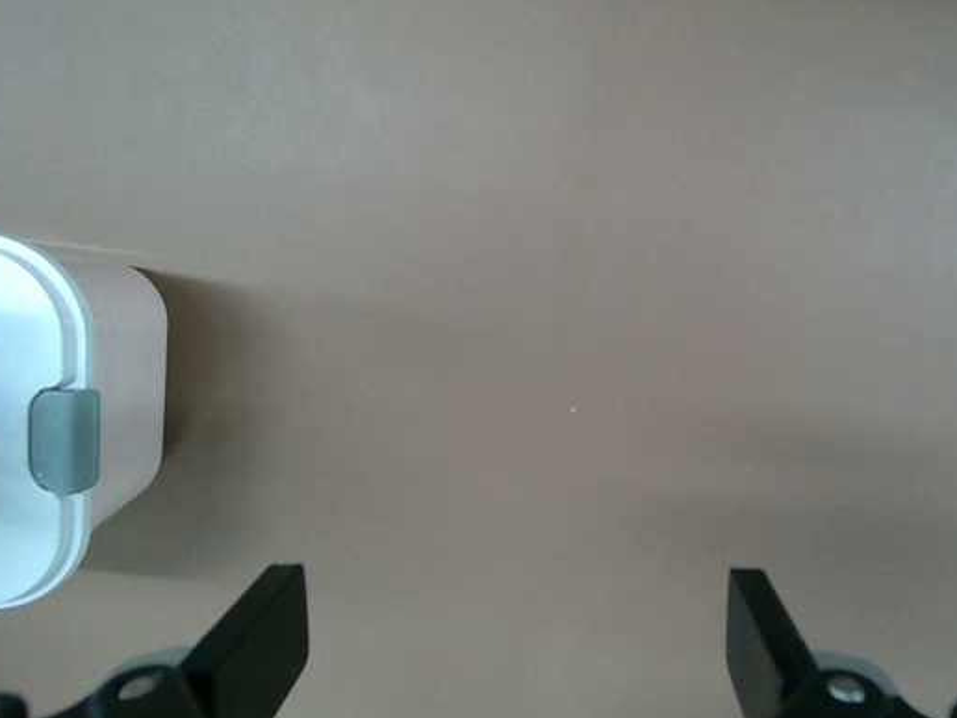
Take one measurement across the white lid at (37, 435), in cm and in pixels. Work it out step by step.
Physical size: about 21.5 cm
Edge pixels: (37, 251), (37, 596)
Apparent size = 596 - 251 = 345 px
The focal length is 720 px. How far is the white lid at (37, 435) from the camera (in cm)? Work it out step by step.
Distance from the camera = focal length * physical size / apparent size = 720 * 21.5 / 345 = 44.9 cm
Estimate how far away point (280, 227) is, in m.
0.57
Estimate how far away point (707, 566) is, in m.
0.60
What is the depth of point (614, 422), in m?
0.58
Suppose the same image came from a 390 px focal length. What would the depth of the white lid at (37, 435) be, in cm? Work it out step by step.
Distance from the camera = focal length * physical size / apparent size = 390 * 21.5 / 345 = 24.3 cm
